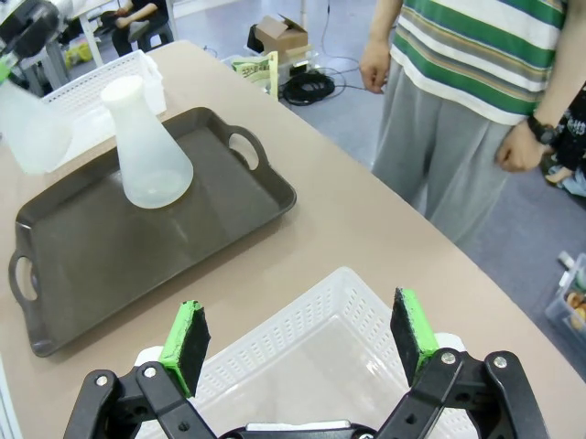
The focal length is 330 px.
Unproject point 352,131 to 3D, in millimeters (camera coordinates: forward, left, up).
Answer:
(1874, -346, 568)

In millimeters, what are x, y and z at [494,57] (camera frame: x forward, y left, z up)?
(403, -315, 268)

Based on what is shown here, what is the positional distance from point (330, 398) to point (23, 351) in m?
0.395

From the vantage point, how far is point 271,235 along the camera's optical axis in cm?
40.6

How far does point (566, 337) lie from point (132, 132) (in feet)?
5.546

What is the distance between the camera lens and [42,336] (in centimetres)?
31.6

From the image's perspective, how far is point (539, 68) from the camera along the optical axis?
0.370m

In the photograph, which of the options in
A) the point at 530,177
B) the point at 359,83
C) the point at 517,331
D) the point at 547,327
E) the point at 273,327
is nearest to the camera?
the point at 273,327

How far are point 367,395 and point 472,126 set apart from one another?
0.479m

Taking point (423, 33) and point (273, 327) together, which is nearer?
point (273, 327)

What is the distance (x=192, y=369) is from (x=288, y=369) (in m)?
0.220

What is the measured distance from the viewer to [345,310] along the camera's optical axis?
0.333m

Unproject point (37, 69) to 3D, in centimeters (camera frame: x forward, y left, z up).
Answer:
(191.3, 211.9, 131.6)

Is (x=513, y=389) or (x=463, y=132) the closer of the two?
(x=513, y=389)

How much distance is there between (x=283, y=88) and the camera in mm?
2069

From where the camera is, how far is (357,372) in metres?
0.305

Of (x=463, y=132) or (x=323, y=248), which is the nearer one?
(x=323, y=248)

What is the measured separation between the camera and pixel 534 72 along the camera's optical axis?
0.382m

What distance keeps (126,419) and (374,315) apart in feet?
0.758

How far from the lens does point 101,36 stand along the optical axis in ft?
9.922

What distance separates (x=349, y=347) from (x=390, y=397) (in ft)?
0.223

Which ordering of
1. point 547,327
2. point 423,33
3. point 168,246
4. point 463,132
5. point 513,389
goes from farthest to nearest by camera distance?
point 547,327
point 463,132
point 423,33
point 168,246
point 513,389

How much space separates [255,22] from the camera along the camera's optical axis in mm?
2998
